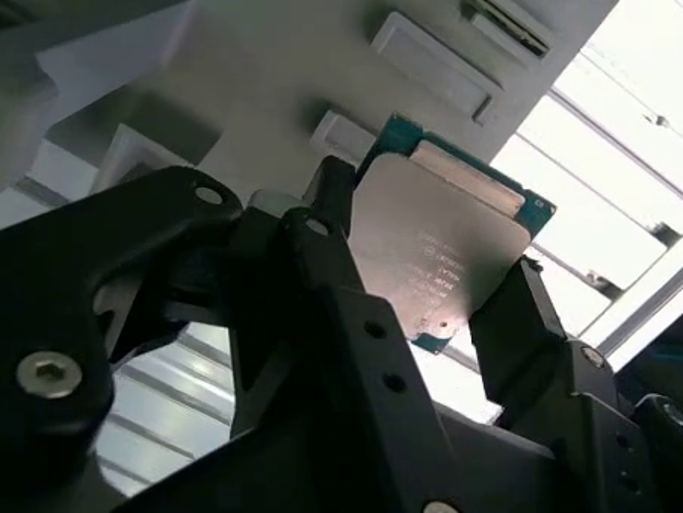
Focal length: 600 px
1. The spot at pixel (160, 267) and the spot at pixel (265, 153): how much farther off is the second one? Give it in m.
0.177
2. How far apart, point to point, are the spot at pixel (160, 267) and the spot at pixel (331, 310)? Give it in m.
0.032
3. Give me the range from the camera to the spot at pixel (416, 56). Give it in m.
0.240
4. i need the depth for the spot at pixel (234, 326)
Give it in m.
0.107
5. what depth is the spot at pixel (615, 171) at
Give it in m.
0.275
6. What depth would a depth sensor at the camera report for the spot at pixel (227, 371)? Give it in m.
0.349
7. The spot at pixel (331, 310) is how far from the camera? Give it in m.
0.085
